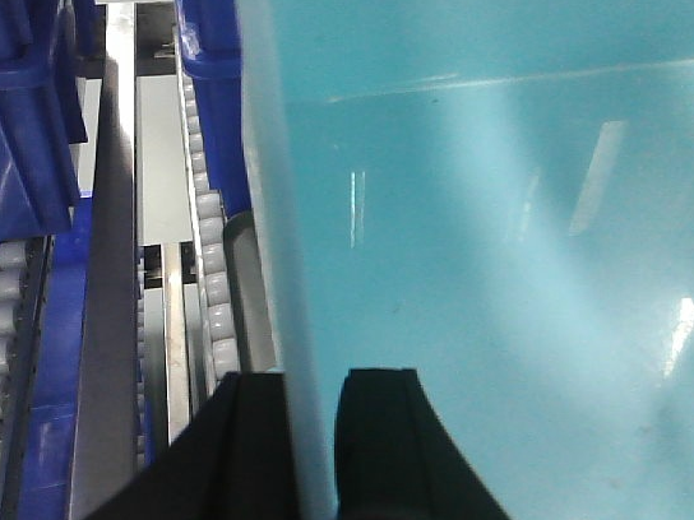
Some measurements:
camera range to the spot at x=625, y=177 - 22.3 cm
line length the spot at x=162, y=46 to the spot at x=516, y=309 - 74.4 cm
how much farther the spot at x=286, y=0 is than the spot at x=268, y=221 - 8.9 cm
how much farther the spot at x=86, y=344 is than the spot at x=558, y=159 - 24.3 cm
d(the spot at x=286, y=0, the spot at x=268, y=221) - 12.0 cm
estimated 3D distance, the spot at x=86, y=344 to the spot at x=558, y=159 - 37.5 cm
measured depth of the spot at x=516, y=309 - 21.7 cm
the spot at x=162, y=46 depth estimate - 82.4 cm
